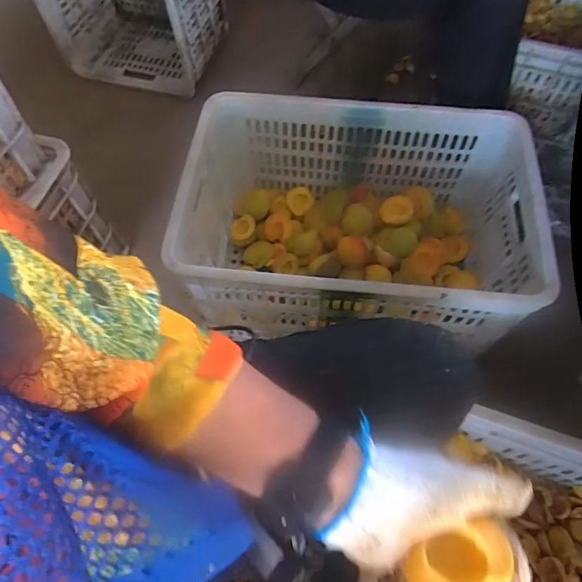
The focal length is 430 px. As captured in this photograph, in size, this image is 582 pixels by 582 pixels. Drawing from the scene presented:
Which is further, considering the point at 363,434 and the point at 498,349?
the point at 498,349

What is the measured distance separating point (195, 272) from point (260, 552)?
36.8 centimetres

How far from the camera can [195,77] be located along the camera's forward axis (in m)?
1.085

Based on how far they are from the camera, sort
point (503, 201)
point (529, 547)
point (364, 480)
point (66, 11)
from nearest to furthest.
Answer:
point (364, 480)
point (529, 547)
point (503, 201)
point (66, 11)

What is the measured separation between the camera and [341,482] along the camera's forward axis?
0.800ft

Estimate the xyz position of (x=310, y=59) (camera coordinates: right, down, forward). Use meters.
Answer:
(0.051, -0.592, 1.095)

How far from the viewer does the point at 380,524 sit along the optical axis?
0.240 m

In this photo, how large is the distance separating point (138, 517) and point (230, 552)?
0.043 m

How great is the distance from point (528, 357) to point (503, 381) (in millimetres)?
64

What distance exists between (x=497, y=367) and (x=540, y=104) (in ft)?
1.747

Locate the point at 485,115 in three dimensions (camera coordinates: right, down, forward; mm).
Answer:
(311, -281, 685)

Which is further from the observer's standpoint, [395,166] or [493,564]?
[395,166]

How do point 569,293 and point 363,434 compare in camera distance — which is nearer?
point 363,434

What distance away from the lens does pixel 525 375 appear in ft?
2.648

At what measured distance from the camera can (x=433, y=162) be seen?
782 millimetres

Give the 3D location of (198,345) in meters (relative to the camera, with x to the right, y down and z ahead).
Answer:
(-0.058, 0.034, 0.272)

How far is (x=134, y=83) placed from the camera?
113.7cm

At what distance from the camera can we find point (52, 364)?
20.4cm

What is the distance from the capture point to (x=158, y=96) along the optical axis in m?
1.101

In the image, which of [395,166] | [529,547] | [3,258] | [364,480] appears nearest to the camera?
[3,258]

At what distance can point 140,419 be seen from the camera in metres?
0.261

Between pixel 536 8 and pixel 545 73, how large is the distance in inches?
8.73

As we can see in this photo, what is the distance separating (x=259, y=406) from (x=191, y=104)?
1.053m
